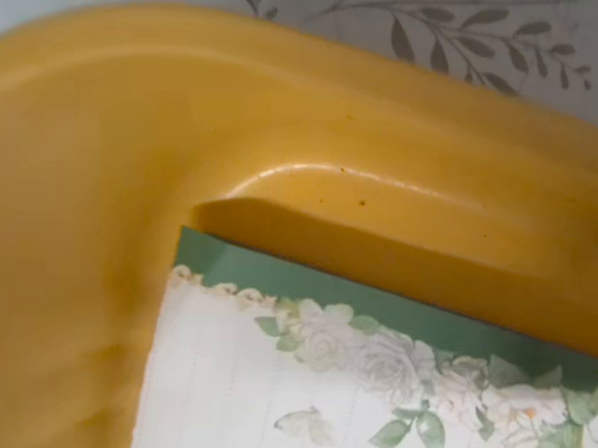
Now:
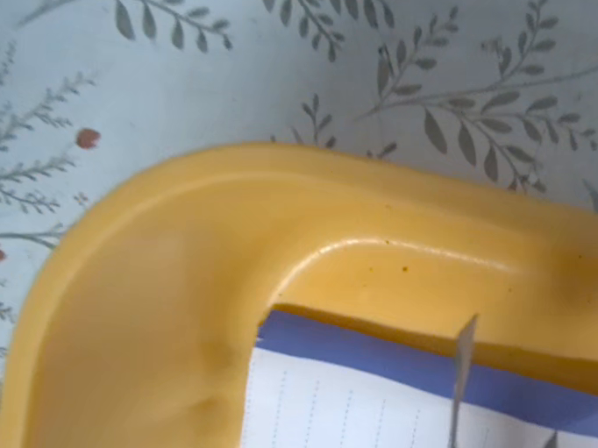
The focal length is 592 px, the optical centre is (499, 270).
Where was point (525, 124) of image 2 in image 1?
[511, 49]
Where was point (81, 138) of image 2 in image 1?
out of view
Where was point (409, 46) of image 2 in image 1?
out of view
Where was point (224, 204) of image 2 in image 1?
[124, 93]
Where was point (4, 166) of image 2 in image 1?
out of view
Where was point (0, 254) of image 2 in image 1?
out of view
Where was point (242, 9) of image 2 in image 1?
out of view
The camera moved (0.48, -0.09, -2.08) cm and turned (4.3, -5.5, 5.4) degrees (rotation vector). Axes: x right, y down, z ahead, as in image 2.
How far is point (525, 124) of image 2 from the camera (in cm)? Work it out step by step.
Match in image 1: (511, 49)
Lens distortion: small, but non-square pixels can throw off triangulation
Depth ≈ 15.6 cm
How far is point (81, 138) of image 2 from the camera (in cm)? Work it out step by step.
Match in image 1: out of view, so can't triangulate
Depth ≈ 16.6 cm
